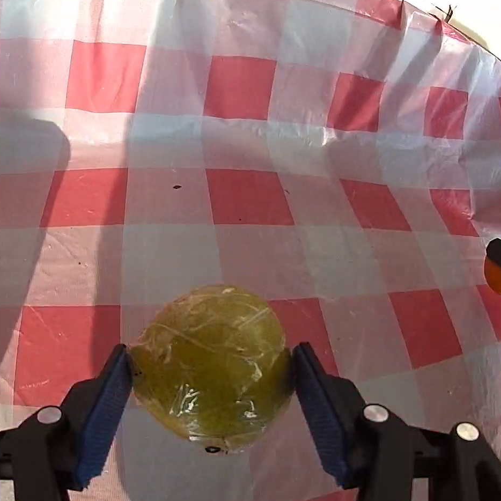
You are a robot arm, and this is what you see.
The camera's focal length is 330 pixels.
The real-world width of the green fruit at (211, 362) is close to 2.1 inches.
In this image, the depth of the green fruit at (211, 362) is roughly 3.8 inches.
